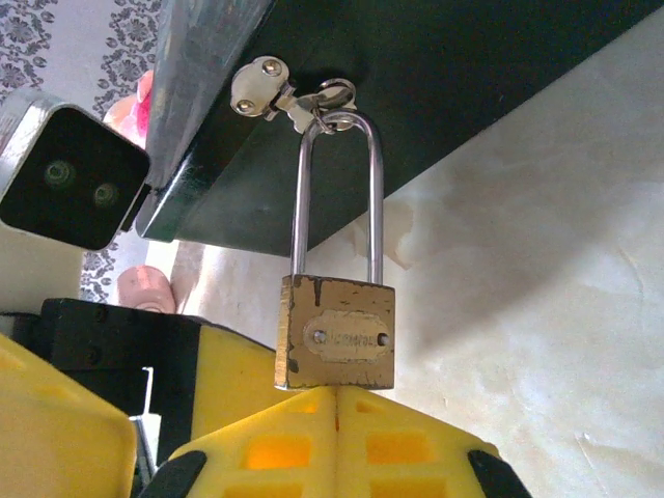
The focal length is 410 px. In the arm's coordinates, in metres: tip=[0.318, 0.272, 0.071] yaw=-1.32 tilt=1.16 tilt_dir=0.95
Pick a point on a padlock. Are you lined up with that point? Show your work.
Padlock: pixel (334, 332)
Spot straight below the gripper: (334, 407)
Gap right in the picture ≈ 0.004 m
Gap up in the picture ≈ 0.016 m
Picture right, in the arm's axes = (cos(yaw), sin(yaw)) = (cos(-1.32), sin(-1.32)) = (0.248, -0.969)
Picture up, in the arm's axes = (-sin(yaw), cos(yaw)) = (0.969, 0.248)
Move = gap right * picture right + gap up * picture up = 0.004 * (0.248, -0.969) + 0.016 * (0.969, 0.248) = (0.016, 0.000) m
Goal = tip + move = (0.318, 0.272) + (0.016, 0.000) = (0.334, 0.272) m
Distance to move = sqrt(0.016^2 + 0.000^2) = 0.016 m
Lined up (within 0.02 m)? 0.016 < 0.02, so yes
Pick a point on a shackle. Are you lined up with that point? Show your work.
Shackle: pixel (301, 208)
Spot straight below the gripper: (334, 407)
Gap right in the picture ≈ -0.002 m
Gap up in the picture ≈ 0.048 m
Picture right, in the arm's axes = (cos(yaw), sin(yaw)) = (cos(-1.32), sin(-1.32)) = (0.248, -0.969)
Picture up, in the arm's axes = (-sin(yaw), cos(yaw)) = (0.969, 0.248)
Move = gap right * picture right + gap up * picture up = -0.002 * (0.248, -0.969) + 0.048 * (0.969, 0.248) = (0.046, 0.014) m
Goal = tip + move = (0.318, 0.272) + (0.046, 0.014) = (0.364, 0.286) m
Distance to move = sqrt(0.046^2 + 0.014^2) = 0.048 m
Lined up (within 0.02 m)? 0.048 >= 0.02, so no
